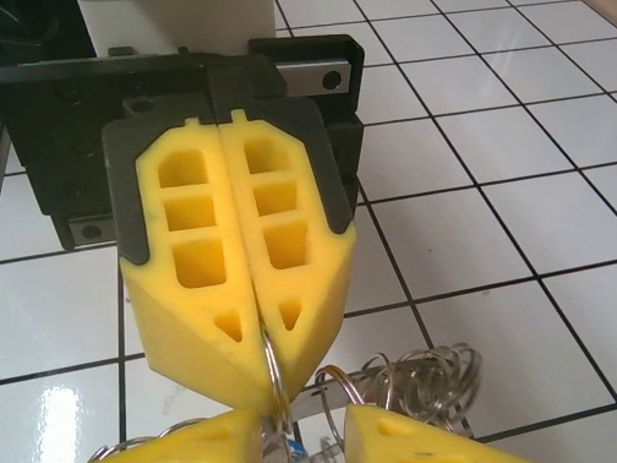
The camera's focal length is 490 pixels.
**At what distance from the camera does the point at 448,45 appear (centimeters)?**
~58 cm

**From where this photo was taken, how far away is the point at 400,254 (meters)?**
~0.37 m

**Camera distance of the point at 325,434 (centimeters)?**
~28 cm

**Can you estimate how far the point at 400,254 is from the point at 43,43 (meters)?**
~0.27 m

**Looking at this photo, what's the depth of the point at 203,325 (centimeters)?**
~9 cm

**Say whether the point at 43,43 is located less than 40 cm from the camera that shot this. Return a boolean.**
true

